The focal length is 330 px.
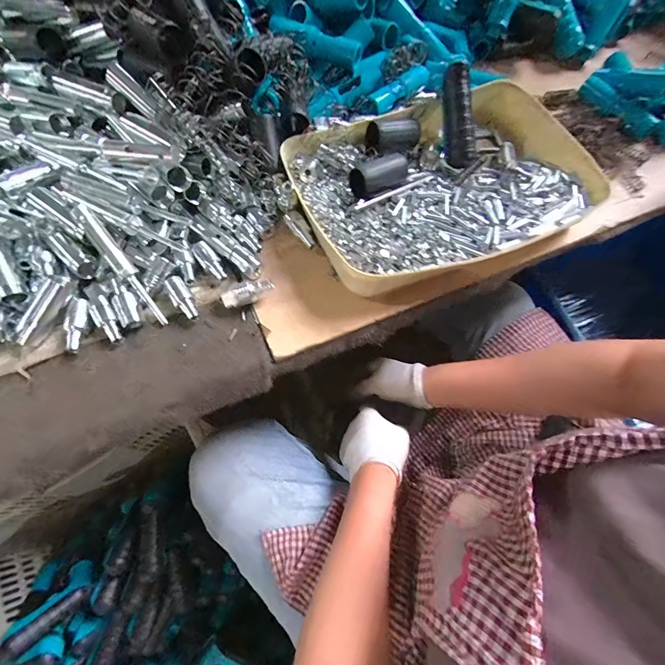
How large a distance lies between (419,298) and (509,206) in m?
0.148

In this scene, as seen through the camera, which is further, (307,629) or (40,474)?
(40,474)

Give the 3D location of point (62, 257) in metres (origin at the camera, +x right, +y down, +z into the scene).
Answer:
(-0.269, -0.074, 0.325)

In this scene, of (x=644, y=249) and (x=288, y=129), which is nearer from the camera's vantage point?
(x=288, y=129)

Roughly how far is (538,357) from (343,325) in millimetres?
216

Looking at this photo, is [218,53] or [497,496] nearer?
[497,496]

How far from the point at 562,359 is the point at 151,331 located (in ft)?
1.395

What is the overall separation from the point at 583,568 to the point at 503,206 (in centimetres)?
33.3

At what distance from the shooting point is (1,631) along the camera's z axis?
0.512 metres

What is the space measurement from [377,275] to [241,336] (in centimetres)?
14.9

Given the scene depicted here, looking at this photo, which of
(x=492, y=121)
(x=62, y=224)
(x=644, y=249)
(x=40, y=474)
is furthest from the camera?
(x=644, y=249)

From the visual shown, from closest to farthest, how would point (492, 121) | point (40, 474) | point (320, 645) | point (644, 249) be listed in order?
1. point (320, 645)
2. point (40, 474)
3. point (492, 121)
4. point (644, 249)

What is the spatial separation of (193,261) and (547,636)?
0.391 m

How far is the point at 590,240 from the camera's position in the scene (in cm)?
40.5

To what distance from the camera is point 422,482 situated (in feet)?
1.305

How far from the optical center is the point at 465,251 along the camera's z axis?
0.330 meters

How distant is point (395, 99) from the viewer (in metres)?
0.425

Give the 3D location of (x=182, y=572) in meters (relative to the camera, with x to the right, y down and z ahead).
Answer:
(-0.239, 0.382, 0.520)

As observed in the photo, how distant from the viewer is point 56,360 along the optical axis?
0.317 meters

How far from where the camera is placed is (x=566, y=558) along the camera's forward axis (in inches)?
7.26

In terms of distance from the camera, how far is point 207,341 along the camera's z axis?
331mm

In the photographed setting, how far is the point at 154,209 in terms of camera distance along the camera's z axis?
0.338m

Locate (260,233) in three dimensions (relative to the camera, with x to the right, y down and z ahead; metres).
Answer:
(-0.082, -0.113, 0.372)
